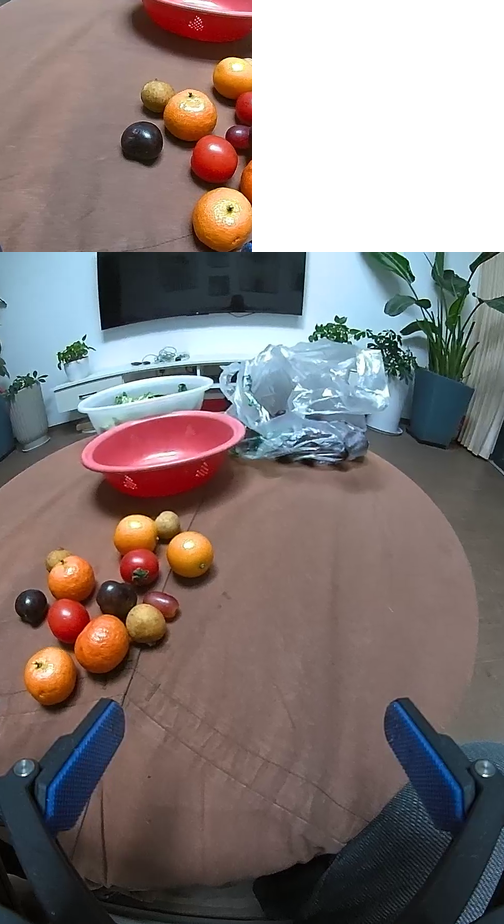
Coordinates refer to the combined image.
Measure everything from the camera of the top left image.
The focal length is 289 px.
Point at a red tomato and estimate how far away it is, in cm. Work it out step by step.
Pixel: (214, 158)
Edges: (209, 183), (220, 137)
Size in pixels = √((220 − 209)² + (183 − 137)²) = 47 px
Real size ≈ 3.2 cm
Depth = focal length × real size / size in pixels = 289 × 3.2 / 47 = 19.7 cm
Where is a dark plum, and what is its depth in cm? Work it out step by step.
Pixel: (142, 142)
Edges: (121, 136), (162, 147)
Size in pixels = √((162 − 121)² + (147 − 136)²) = 42 px
Real size ≈ 3.0 cm
Depth = focal length × real size / size in pixels = 289 × 3.0 / 42 = 20.6 cm
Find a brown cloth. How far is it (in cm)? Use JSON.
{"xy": [46, 122], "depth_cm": 23.6}
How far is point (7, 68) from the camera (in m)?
0.289
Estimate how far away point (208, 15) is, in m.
0.255
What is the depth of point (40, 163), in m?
0.211
